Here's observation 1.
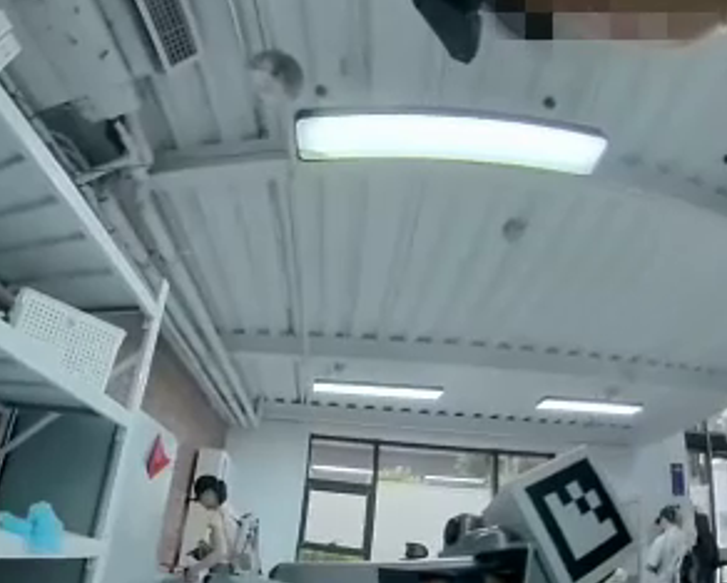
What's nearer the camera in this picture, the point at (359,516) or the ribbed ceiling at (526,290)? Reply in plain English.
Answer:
Weighing the point at (359,516) against the ribbed ceiling at (526,290) for camera distance, the nearer is the ribbed ceiling at (526,290).
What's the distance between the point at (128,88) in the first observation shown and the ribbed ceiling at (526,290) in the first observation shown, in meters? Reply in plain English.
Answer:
The point at (128,88) in the first observation shown and the ribbed ceiling at (526,290) in the first observation shown are 2.78 meters apart.
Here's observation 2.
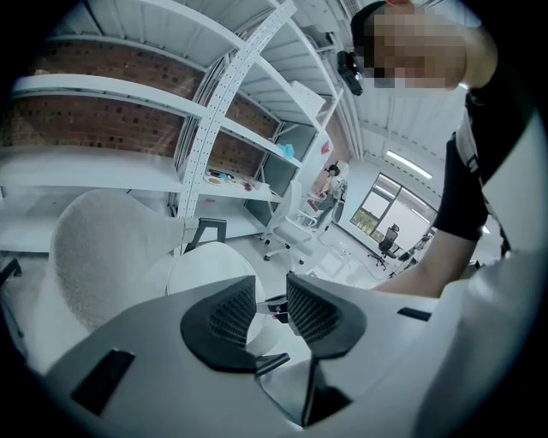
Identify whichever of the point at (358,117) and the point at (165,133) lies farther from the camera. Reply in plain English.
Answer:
Comparing the point at (358,117) with the point at (165,133), the object at greater depth is the point at (358,117).
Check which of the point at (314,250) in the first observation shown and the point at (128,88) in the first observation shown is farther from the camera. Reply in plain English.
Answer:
Of the point at (314,250) in the first observation shown and the point at (128,88) in the first observation shown, the one sitting further away is the point at (314,250) in the first observation shown.
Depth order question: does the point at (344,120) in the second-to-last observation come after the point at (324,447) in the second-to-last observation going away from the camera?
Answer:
No.
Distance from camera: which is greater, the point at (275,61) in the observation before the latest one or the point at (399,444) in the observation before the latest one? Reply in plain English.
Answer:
As for the point at (275,61) in the observation before the latest one and the point at (399,444) in the observation before the latest one, the farther away is the point at (399,444) in the observation before the latest one.
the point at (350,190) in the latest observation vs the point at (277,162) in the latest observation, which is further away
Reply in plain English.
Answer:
As for the point at (350,190) in the latest observation and the point at (277,162) in the latest observation, the farther away is the point at (350,190) in the latest observation.
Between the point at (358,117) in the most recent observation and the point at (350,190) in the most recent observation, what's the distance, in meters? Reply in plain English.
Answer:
Going straight from the point at (358,117) in the most recent observation to the point at (350,190) in the most recent observation covers 2.64 meters.
